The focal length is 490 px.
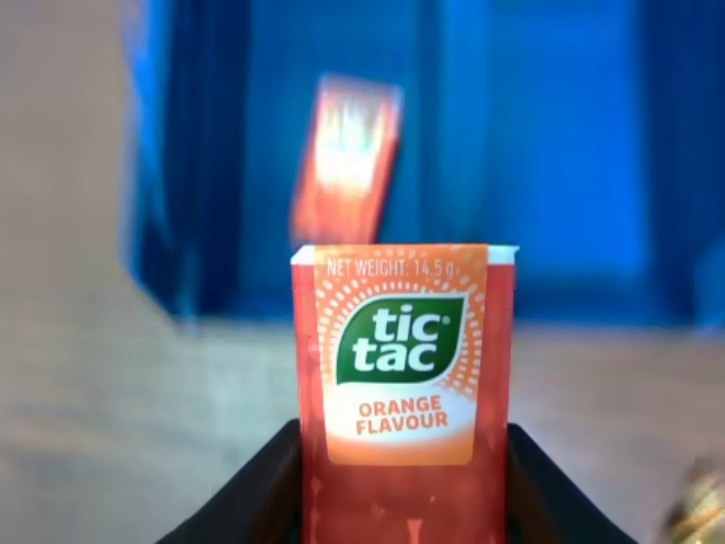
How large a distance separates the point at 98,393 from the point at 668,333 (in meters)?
0.262

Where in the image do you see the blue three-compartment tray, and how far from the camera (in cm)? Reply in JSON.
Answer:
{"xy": [603, 151], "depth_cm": 22.6}

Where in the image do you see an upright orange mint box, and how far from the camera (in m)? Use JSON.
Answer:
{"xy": [404, 363], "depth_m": 0.070}

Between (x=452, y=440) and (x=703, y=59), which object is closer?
(x=452, y=440)

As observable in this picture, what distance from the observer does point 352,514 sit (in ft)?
0.231

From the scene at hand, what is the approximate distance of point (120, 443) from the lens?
225 millimetres

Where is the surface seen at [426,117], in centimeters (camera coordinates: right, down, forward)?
(3.1, -7.4, 23.4)

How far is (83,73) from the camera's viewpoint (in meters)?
0.254

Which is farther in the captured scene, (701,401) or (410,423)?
(701,401)

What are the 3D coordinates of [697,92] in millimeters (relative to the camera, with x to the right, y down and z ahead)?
(128, -68, 178)

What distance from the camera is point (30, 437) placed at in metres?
0.228

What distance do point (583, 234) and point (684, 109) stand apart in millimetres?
65

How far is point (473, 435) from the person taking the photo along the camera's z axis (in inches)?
2.74

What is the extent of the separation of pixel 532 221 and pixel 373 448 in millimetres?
180

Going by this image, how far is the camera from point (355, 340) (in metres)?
0.070

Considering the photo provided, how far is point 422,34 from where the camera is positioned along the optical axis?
240mm

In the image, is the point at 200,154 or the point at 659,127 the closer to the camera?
the point at 200,154

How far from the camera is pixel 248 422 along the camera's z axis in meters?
0.223

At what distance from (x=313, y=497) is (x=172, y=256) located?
12.1cm
